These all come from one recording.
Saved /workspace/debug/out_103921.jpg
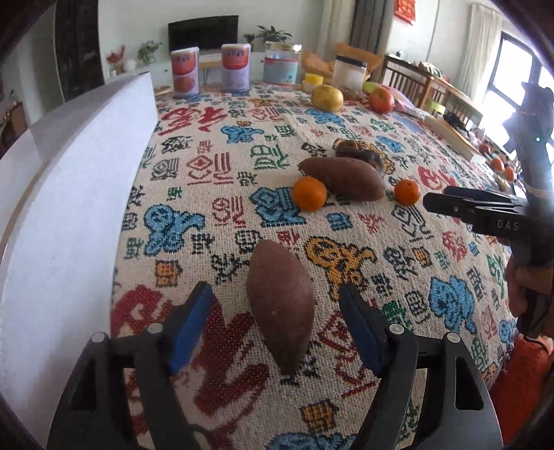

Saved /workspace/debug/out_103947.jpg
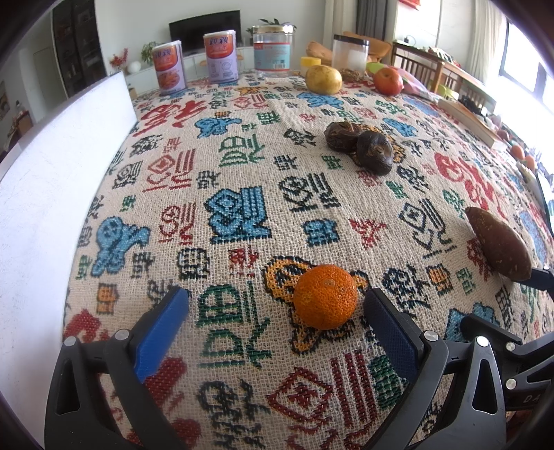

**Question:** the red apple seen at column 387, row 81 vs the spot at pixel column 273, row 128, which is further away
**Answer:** The red apple seen at column 387, row 81

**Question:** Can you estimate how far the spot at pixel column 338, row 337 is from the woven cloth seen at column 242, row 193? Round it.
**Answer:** 12 cm

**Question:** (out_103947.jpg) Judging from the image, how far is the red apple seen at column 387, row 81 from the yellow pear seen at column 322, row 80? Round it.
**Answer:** 17 cm

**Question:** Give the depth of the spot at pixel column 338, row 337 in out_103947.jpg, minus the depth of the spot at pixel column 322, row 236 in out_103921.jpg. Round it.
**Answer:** -8 cm

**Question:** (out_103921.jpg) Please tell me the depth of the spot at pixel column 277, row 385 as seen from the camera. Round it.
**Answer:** 11 cm

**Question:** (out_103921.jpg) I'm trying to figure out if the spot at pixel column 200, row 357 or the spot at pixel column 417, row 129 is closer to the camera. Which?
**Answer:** The spot at pixel column 200, row 357

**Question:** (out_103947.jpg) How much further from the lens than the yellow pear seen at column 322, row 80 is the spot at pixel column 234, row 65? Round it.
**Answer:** 6 cm

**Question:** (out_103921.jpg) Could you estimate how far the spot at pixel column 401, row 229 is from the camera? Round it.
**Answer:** 19 cm

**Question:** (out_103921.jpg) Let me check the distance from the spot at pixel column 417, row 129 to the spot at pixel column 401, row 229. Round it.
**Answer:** 40 cm

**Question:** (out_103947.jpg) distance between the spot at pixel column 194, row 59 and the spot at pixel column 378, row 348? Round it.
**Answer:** 286 cm

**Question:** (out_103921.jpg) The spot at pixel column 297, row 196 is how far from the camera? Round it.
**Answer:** 19 cm

